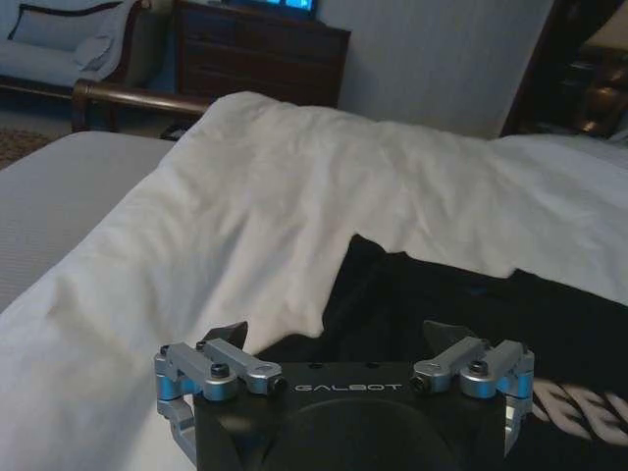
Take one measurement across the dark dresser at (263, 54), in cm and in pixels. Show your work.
True size ≈ 112.4 cm
Edges: (177, 47), (343, 61)
Size in pixels = √((343 - 177)² + (61 - 47)²) = 167 px
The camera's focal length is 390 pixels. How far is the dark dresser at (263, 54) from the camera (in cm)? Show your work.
Depth = focal length × true size / size in pixels = 390 × 112.4 / 167 = 262.5 cm
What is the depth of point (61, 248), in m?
0.726
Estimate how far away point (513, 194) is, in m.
0.900
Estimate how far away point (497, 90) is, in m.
3.262
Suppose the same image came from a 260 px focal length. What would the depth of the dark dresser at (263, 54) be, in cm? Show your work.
Depth = focal length × true size / size in pixels = 260 × 112.4 / 167 = 175.0 cm
